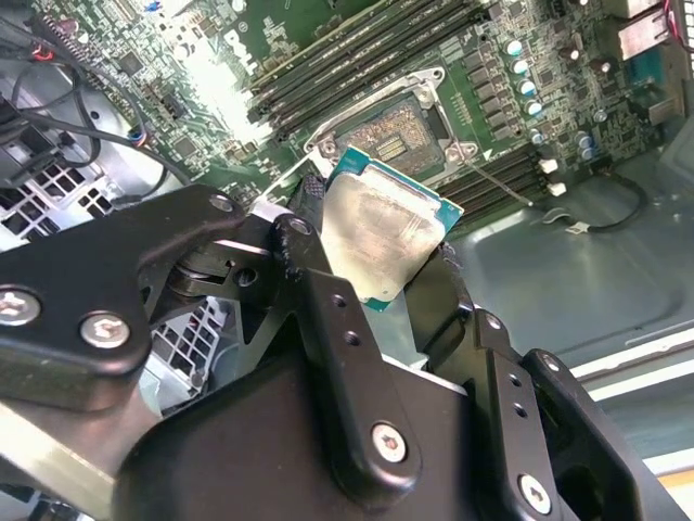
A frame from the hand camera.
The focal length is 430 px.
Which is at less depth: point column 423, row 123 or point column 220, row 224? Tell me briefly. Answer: Point column 220, row 224 is nearer the lens.
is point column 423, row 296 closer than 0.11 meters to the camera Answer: no
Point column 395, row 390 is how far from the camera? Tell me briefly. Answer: It's 0.072 meters away.
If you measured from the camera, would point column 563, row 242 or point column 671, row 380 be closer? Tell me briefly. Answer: point column 671, row 380
